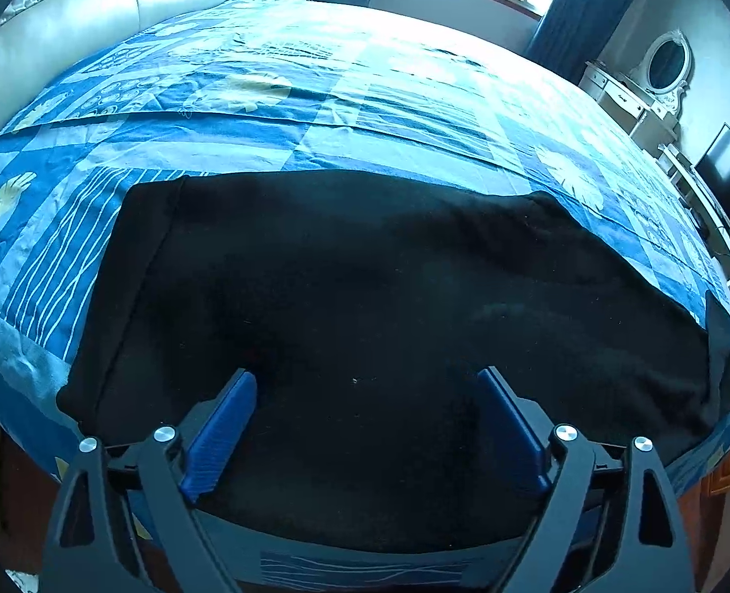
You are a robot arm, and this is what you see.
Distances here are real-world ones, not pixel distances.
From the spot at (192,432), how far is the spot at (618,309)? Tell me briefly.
approx 0.276 m

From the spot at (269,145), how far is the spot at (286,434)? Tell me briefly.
approx 0.214 m

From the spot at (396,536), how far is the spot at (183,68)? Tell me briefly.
approx 0.570 m

